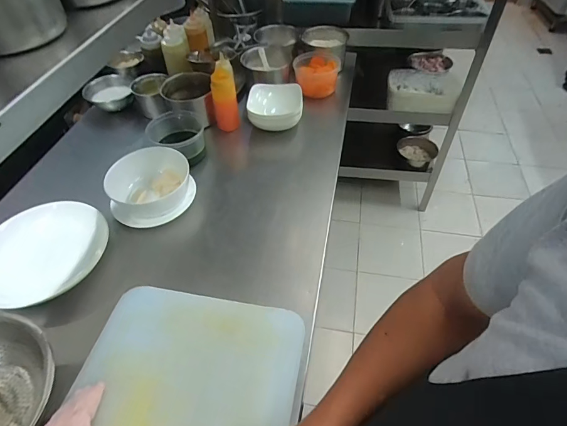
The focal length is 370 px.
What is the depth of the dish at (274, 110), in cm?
105.5
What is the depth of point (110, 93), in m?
1.106
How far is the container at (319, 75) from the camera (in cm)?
118.8
